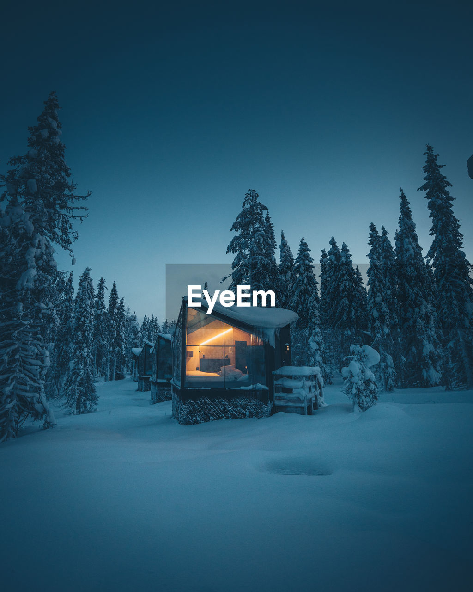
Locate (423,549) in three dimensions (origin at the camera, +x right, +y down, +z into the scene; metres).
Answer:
(2.08, 2.81, 3.04)

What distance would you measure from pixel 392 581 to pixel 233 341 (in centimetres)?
1229

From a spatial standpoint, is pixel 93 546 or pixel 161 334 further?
pixel 161 334

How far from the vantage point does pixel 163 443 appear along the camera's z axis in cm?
848

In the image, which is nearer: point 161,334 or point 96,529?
point 96,529

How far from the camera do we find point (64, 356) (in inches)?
1089

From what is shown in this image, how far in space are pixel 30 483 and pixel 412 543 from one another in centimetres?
622

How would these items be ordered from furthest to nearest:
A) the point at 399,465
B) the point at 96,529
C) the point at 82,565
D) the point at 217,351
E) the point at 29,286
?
the point at 217,351
the point at 29,286
the point at 399,465
the point at 96,529
the point at 82,565

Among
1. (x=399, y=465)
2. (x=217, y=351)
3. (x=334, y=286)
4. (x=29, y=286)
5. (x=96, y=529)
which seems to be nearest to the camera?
(x=96, y=529)

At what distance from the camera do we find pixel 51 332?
525 inches

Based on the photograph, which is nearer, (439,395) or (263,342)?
(263,342)

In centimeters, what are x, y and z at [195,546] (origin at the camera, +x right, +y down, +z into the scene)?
(-49, 298, 326)

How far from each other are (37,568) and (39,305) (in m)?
10.1

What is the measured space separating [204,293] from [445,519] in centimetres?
1034

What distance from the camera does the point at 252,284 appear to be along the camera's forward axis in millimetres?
21328

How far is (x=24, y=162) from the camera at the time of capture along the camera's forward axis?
457 inches

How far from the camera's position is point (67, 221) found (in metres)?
12.6

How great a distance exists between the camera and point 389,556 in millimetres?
2990

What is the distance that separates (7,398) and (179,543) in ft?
32.0

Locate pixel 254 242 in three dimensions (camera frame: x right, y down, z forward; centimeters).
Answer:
(143, -419, 2155)

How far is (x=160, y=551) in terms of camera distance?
3.19m

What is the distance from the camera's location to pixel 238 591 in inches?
102

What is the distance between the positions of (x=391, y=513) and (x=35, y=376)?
1190cm
